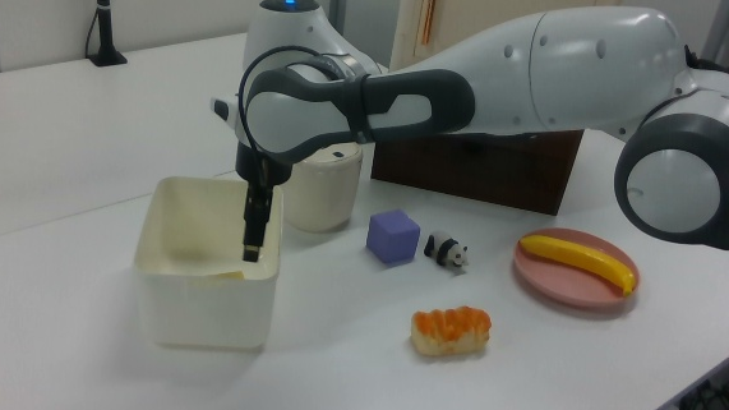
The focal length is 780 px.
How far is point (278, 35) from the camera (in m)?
0.86
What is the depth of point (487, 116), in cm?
71.3
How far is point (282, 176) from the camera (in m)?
0.99
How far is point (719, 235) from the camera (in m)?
0.60
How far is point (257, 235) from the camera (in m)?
1.01
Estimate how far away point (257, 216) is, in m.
0.98
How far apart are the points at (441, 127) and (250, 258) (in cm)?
40.0
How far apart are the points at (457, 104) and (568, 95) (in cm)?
9.6
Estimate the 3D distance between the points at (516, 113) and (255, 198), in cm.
40.0
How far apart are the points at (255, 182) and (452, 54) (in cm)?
35.3
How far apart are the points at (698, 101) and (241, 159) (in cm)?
53.7
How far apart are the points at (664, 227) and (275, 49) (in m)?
0.46
